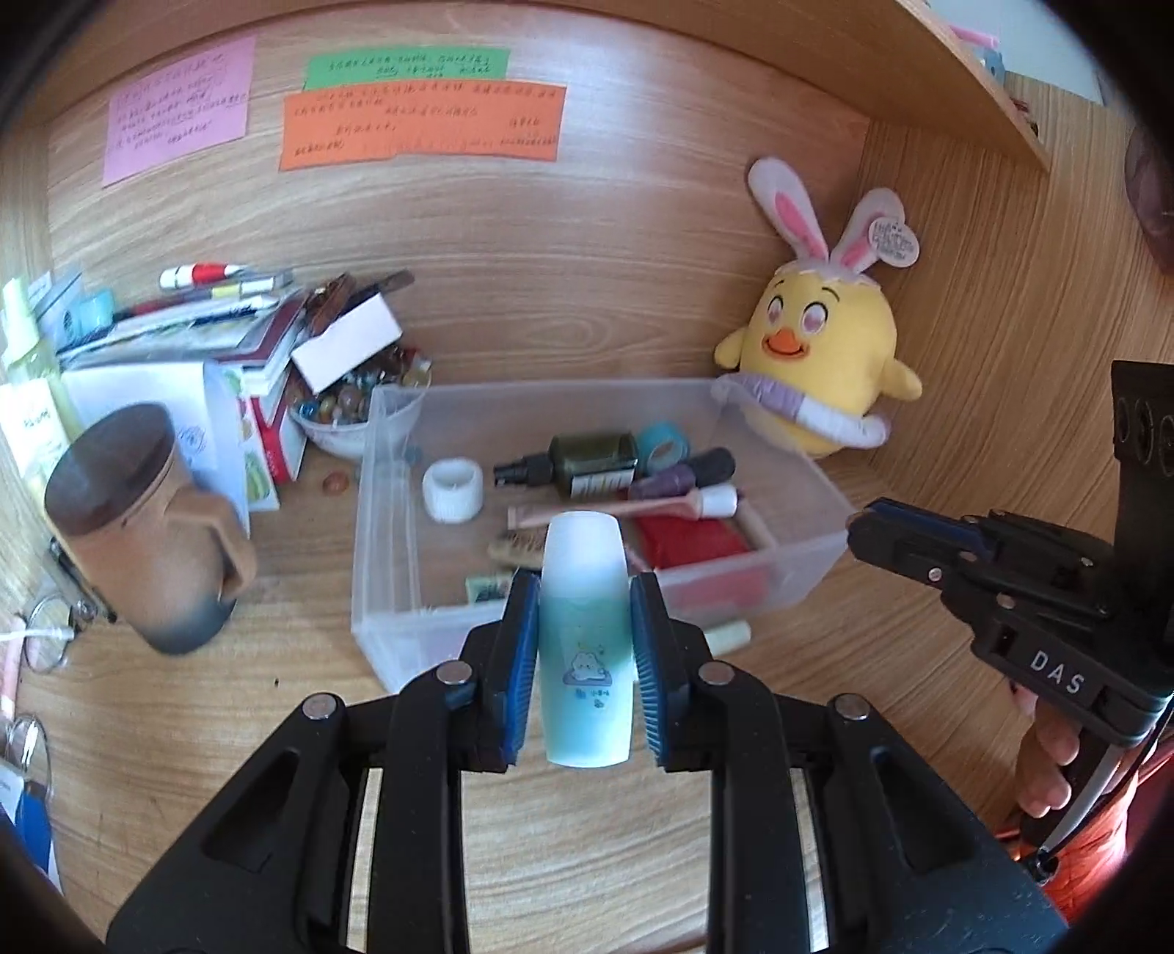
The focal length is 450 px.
**Question:** Suppose the lens faces north horizontally: is the plush chick near 821,332 more to the west or east of the image centre?
**Answer:** east

**Question:** A curtain is raised over the photo from its bottom edge. Which of the white tape roll near 454,481 or the plush chick near 821,332 gets covered first?
**Answer:** the white tape roll

**Question:** If this photo were rotated a full 360 degrees, would the white tape roll near 454,481 end up to the right or left of the plush chick near 821,332?
**Answer:** left

